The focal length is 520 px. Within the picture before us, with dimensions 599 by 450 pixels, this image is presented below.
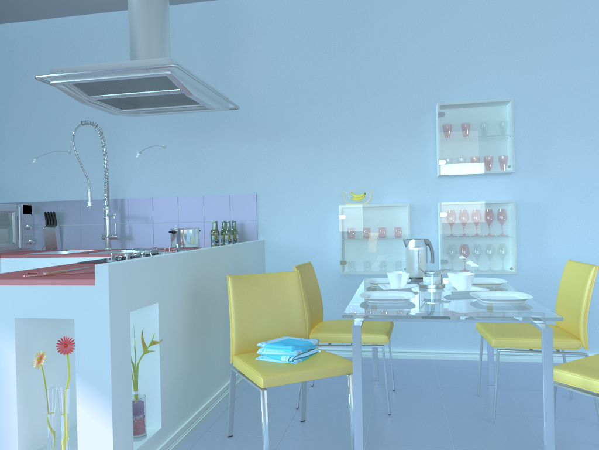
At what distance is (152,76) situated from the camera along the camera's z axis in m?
2.29

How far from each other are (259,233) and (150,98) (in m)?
1.31

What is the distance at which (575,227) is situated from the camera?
3.24 m

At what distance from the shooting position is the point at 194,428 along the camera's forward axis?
2322mm

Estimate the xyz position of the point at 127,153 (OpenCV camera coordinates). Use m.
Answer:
(-1.26, -0.53, 3.82)

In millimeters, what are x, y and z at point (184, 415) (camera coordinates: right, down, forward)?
(-499, 824, 2252)

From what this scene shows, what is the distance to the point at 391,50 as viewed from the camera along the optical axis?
11.3ft

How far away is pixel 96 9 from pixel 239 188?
1.69 m

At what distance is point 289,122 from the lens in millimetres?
3583

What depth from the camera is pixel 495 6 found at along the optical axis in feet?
10.9

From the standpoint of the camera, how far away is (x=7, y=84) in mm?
4009

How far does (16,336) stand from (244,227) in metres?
1.99

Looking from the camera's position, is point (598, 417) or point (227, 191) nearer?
point (598, 417)

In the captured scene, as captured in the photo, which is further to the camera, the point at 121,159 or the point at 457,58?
the point at 121,159

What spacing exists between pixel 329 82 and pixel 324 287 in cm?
139

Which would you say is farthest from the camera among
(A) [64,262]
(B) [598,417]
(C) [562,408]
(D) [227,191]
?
(D) [227,191]

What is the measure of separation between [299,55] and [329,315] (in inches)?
70.6

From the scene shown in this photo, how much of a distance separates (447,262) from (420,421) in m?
1.15

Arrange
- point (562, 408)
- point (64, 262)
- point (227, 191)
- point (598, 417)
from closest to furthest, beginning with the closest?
1. point (598, 417)
2. point (562, 408)
3. point (64, 262)
4. point (227, 191)

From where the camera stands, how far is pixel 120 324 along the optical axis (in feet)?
5.78

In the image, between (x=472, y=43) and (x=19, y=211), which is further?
(x=19, y=211)

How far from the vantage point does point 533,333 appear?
2.42 m

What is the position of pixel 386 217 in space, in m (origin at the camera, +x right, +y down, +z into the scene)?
(0.56, -0.05, 3.31)
